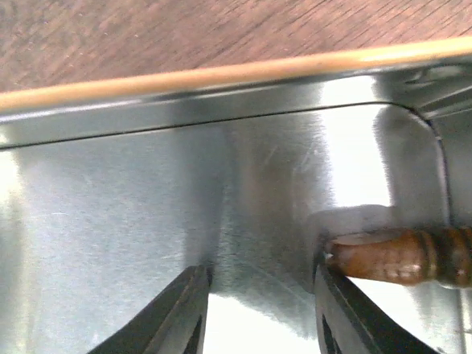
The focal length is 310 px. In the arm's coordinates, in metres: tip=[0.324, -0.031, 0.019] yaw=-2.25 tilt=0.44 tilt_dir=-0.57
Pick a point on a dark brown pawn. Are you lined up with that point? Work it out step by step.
Dark brown pawn: at (463, 257)
Where the gripper would land: (261, 279)
Gap right in the picture ≈ 0.055 m
Gap up in the picture ≈ 0.012 m
Picture right, in the arm's axes = (cos(yaw), sin(yaw)) = (cos(-2.25), sin(-2.25)) = (-0.628, -0.778)
Picture up, in the arm's axes = (-sin(yaw), cos(yaw)) = (0.778, -0.628)
Move = gap right × picture right + gap up × picture up = 0.055 × (-0.628, -0.778) + 0.012 × (0.778, -0.628) = (-0.025, -0.050) m
Target = tip + move = (0.324, -0.031) + (-0.025, -0.050) = (0.299, -0.081) m
Length of the move = √((-0.025)² + (-0.050)²) = 0.056 m
Lined up (within 0.02 m)? 0.056 ≥ 0.02, so no
